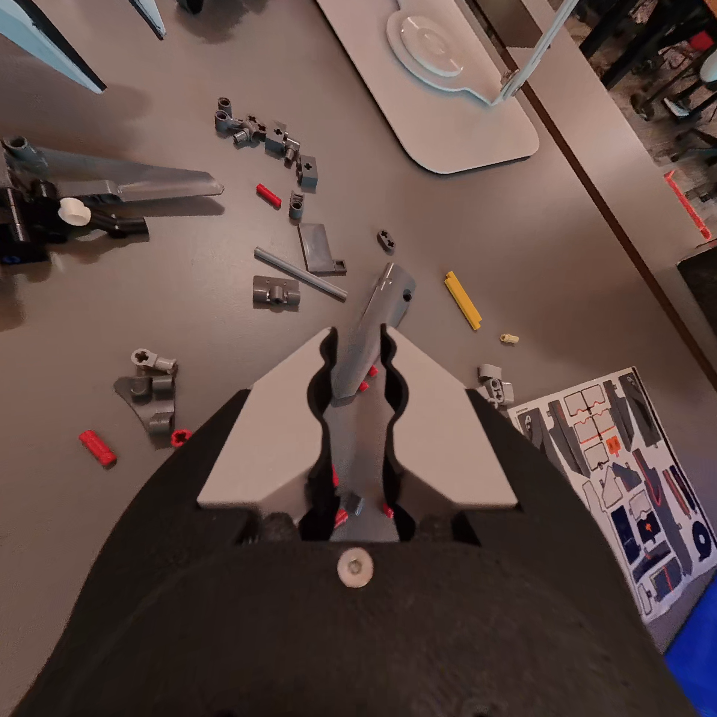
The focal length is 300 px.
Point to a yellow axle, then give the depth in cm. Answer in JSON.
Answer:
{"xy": [462, 300], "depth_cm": 20.3}

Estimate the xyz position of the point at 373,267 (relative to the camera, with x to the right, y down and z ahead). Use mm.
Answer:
(10, -58, 192)

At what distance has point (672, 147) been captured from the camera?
8.050ft

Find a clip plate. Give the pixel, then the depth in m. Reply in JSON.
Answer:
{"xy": [275, 292], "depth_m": 0.158}

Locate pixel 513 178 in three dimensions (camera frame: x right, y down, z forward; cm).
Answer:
(13.8, -16.0, 26.8)

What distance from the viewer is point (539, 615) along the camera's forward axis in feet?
0.15

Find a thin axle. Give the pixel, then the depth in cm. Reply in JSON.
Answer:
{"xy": [299, 275], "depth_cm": 17.0}

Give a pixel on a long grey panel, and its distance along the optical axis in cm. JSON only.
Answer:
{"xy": [388, 298], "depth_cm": 17.5}

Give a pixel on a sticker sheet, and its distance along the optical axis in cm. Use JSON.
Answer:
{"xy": [622, 485], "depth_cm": 20.9}

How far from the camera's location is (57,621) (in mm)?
106

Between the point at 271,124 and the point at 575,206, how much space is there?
28.4cm

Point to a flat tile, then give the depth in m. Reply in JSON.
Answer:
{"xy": [316, 247], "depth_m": 0.178}

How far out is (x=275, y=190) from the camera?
18.3 centimetres

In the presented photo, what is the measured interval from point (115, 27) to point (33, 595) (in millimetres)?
282

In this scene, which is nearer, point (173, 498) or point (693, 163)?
point (173, 498)

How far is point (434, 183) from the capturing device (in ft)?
0.76

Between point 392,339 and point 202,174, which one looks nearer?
point 392,339

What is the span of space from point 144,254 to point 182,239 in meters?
0.02

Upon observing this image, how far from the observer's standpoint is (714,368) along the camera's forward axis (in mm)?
296

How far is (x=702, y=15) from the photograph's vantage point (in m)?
2.26

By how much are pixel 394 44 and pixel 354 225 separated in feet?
0.59

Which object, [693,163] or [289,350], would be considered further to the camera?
[693,163]

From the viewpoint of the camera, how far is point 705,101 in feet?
8.37
